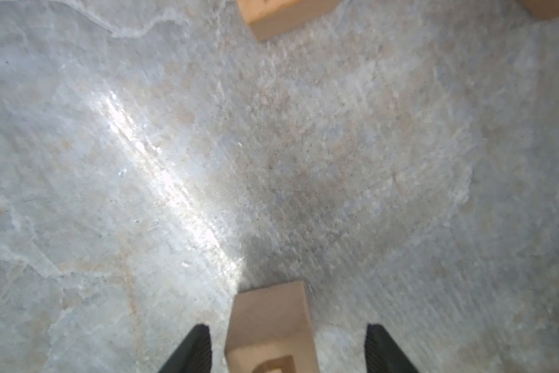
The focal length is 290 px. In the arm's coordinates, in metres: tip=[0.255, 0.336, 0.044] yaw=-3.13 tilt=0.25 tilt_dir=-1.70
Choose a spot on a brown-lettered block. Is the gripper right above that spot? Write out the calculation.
Brown-lettered block: at (269, 342)
Going straight down, the gripper lands at: (295, 339)
Error right in the picture ≈ -0.008 m
Error up in the picture ≈ 0.002 m
Picture right, in the arm's axes = (cos(yaw), sin(yaw)) = (cos(-3.13), sin(-3.13)) = (-1.000, -0.012)
Picture up, in the arm's axes = (-sin(yaw), cos(yaw)) = (0.012, -1.000)
Move = error right · picture right + error up · picture up = -0.008 · (-1.000, -0.012) + 0.002 · (0.012, -1.000) = (0.008, -0.002) m
New position = tip + move = (0.255, 0.336) + (0.008, -0.002) = (0.263, 0.334) m
Length of the move = √(0.008² + (-0.002)²) = 0.008 m
Lined up (within 0.02 m)? 0.008 < 0.02, so yes
